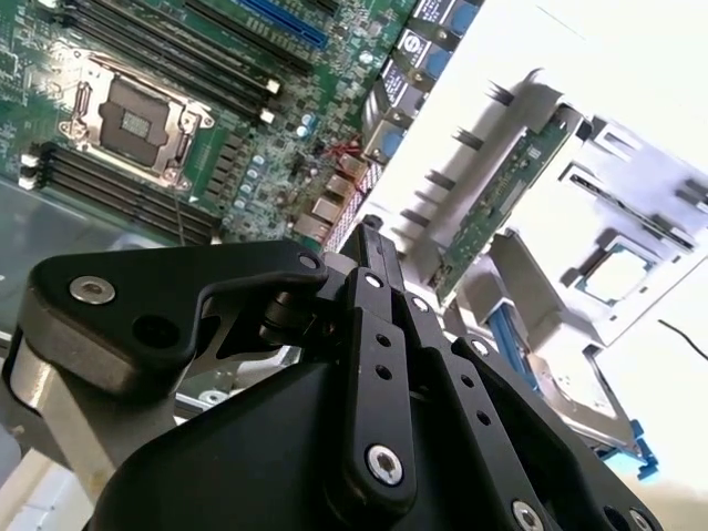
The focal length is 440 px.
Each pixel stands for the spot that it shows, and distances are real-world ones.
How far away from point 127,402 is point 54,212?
349 millimetres

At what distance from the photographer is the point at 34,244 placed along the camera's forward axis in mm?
310

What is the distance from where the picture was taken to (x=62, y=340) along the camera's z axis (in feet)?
0.211

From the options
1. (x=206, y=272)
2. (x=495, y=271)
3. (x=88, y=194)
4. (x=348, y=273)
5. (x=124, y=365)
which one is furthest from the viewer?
(x=495, y=271)

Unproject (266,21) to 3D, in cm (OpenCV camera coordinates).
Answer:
(-5.8, -16.1, 28.7)

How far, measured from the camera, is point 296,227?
33.5 cm

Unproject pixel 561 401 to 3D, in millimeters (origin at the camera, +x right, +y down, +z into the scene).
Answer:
(148, 97, 311)

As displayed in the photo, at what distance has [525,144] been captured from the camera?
31.7 centimetres

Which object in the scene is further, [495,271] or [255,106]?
[495,271]

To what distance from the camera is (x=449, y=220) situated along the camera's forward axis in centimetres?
38.0

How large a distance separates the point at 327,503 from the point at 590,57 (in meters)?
0.363

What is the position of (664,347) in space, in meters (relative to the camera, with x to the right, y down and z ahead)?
(0.340, 0.090, 0.476)

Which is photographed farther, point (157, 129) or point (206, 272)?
point (157, 129)

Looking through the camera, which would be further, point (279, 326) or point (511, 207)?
point (511, 207)

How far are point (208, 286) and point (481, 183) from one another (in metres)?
0.315

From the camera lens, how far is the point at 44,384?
2.66 inches

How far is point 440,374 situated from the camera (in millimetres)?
93

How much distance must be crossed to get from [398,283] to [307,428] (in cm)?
6.7

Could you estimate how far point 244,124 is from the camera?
1.060ft

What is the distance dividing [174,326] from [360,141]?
26.7 cm

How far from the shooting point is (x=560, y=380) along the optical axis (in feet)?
1.099

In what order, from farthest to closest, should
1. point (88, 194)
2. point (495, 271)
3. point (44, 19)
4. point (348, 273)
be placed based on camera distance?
1. point (495, 271)
2. point (88, 194)
3. point (44, 19)
4. point (348, 273)

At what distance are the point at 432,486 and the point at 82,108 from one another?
35.6cm
